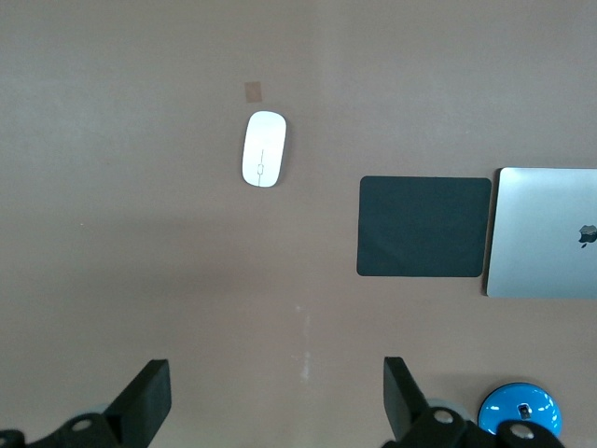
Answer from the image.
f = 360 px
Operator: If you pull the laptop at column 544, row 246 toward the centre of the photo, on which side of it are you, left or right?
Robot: left
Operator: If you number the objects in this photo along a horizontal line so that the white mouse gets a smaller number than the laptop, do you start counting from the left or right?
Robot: left
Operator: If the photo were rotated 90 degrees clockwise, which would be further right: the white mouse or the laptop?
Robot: the white mouse
